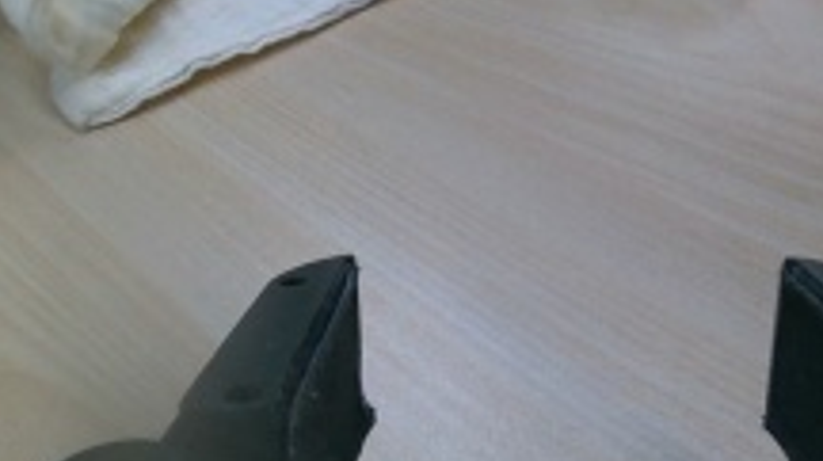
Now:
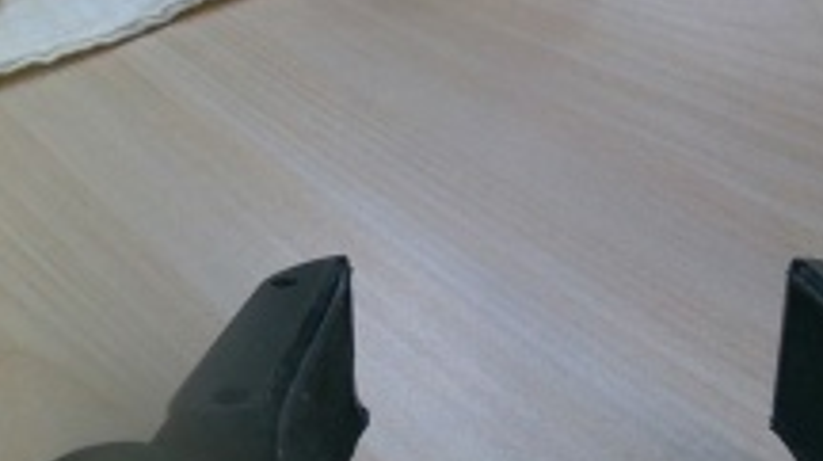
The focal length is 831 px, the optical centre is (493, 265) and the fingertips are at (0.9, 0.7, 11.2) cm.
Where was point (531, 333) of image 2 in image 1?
[502, 348]
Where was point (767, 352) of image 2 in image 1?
[729, 362]
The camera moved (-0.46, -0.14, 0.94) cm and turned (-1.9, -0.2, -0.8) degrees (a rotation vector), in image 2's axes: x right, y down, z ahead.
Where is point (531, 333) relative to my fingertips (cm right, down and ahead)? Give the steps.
Same point in image 1: (502, 348)
Lens distortion: small
Corrected for the turn = (502, 348) rotated by (1.9, 0.2, 0.8) degrees = (504, 320)
Shift in x = 504 − 531 = -27 px
Pixels from centre = 504 − 493 = 11 px
Depth = (focal length × move right − pixels from centre × move ahead) ÷ shift = (831 × (-0.46) − 11 × 0.94) ÷ (-27) = (-382.26 − 10.34) ÷ (-27) = -392.6 ÷ (-27) = 14.5 cm
Right of the camera = (x − centre x) × depth ÷ focal length = (531 − 493) × 14.5 ÷ 831 = 0.7 cm
Down from the camera = (y − centre y) × depth ÷ focal length = (333 − 265) × 14.5 ÷ 831 = 1.2 cm
Offset = (right, down, depth) − fingertips = (0.7, 1.2, 14.5) − (0.9, 0.7, 11.2) = (-0.2, 0.5, 3.3) cm
If I closed now, would that point be between the fingertips? no
